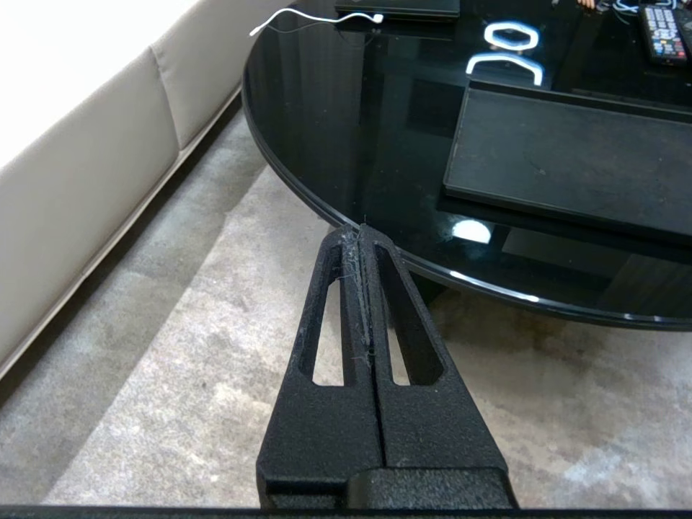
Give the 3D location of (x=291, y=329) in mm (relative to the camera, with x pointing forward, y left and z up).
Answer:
(939, 110, -141)

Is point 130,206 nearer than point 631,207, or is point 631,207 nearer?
point 631,207

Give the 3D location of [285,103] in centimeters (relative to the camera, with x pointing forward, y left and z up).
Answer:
(68.9, 8.9, 22.8)

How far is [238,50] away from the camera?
4.108ft

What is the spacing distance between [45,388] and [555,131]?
3.148ft

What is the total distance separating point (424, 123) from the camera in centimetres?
66.1

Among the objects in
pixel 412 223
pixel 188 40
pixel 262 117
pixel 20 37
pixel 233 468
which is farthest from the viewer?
pixel 188 40

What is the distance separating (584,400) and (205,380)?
69.3 centimetres

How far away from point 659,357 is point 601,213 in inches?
21.92

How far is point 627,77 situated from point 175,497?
3.163ft

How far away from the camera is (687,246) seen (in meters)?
0.518

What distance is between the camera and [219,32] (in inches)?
44.52

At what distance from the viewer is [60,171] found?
73.3cm

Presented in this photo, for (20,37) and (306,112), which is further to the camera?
(20,37)

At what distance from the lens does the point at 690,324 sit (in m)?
0.451

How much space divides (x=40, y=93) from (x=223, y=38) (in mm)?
532

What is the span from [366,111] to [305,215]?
0.518 meters

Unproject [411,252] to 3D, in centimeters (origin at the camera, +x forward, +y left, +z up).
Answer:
(50.0, -6.7, 0.7)

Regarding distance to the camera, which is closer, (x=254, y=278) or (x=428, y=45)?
(x=428, y=45)

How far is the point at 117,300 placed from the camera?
0.986m

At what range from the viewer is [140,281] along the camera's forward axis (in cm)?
102.5

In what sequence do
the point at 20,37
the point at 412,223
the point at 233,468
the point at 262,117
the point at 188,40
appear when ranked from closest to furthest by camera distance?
the point at 412,223 < the point at 262,117 < the point at 233,468 < the point at 20,37 < the point at 188,40

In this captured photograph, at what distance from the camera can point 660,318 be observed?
45.6 centimetres
